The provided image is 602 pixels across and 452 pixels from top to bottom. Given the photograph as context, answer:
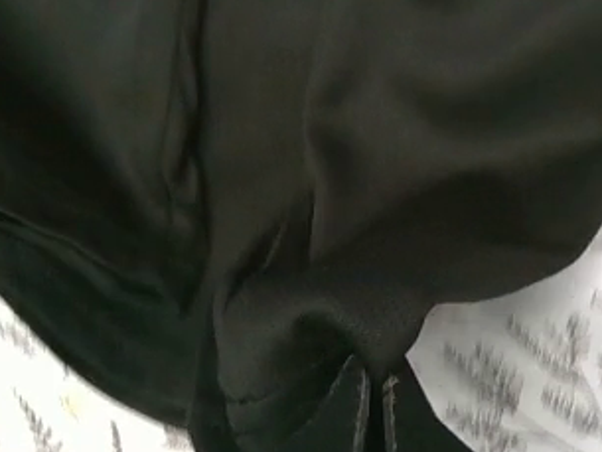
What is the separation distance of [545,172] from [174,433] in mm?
141

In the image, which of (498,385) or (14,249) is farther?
(14,249)

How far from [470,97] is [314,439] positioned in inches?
4.83

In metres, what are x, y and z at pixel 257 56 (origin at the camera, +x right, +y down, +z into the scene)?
(-0.012, -0.048, 0.225)

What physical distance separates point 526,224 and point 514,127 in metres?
0.03

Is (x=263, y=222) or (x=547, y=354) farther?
(x=263, y=222)

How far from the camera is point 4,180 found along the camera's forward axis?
235 mm

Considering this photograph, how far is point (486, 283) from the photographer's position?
194mm

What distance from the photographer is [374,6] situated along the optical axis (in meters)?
0.21

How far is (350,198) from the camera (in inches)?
8.27

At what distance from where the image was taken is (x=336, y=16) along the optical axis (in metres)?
0.21

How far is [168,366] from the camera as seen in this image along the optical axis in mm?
243

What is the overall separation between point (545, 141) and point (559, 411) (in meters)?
0.07

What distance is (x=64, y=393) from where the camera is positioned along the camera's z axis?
0.871 ft

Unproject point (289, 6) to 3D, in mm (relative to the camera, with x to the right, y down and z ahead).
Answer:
(-3, -61, 221)

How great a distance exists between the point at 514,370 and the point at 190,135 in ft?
0.37

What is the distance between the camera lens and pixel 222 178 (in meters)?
0.23

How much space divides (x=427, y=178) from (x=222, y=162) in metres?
0.06

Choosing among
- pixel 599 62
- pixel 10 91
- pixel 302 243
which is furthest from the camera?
pixel 10 91

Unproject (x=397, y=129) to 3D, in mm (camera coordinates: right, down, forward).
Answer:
(26, -25, 206)

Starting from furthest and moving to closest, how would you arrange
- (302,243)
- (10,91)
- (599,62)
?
(10,91) → (302,243) → (599,62)

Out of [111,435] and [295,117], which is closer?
[295,117]

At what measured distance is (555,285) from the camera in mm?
196
